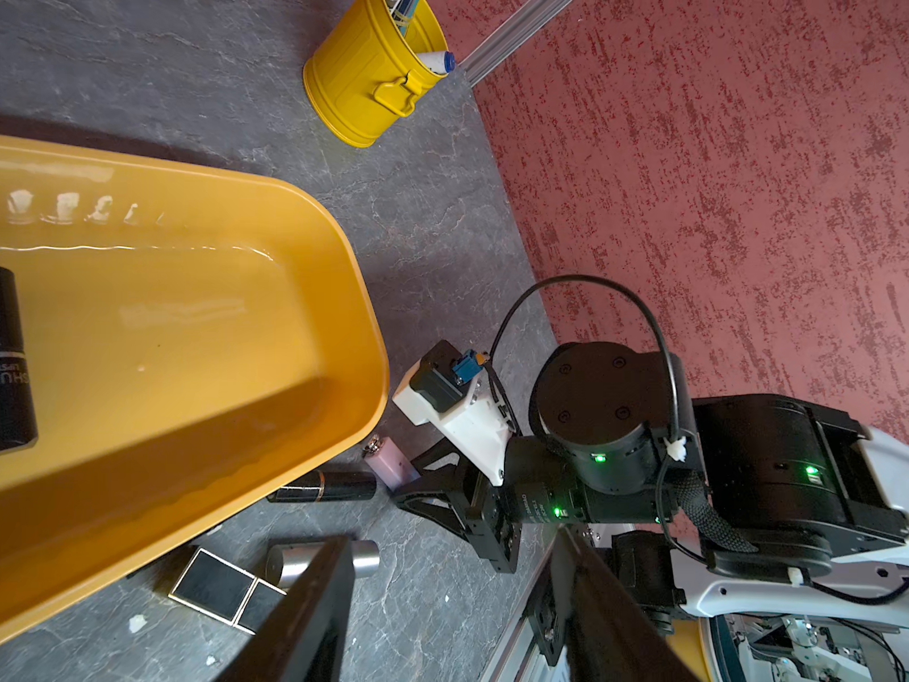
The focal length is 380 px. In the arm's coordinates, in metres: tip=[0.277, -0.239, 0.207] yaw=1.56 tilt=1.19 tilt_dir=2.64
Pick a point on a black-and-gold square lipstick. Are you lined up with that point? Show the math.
Black-and-gold square lipstick: pixel (220, 584)
Where the gripper would land if lowered straight down: (174, 556)
Offset right in the picture ≈ 0.018 m
Offset up in the picture ≈ -0.013 m
Picture right, in the arm's axes = (cos(yaw), sin(yaw)) = (cos(1.56), sin(1.56)) = (0.011, 1.000)
Picture up, in the arm's axes = (-sin(yaw), cos(yaw)) = (-1.000, 0.011)
Move = offset right × picture right + offset up × picture up = 0.018 × (0.011, 1.000) + (-0.013) × (-1.000, 0.011) = (0.013, 0.018) m
New position = tip + move = (0.277, -0.239) + (0.013, 0.018) = (0.290, -0.221) m
Distance to move = √(0.013² + 0.018²) = 0.022 m
Lined up (within 0.02 m)? 0.022 ≥ 0.02, so no
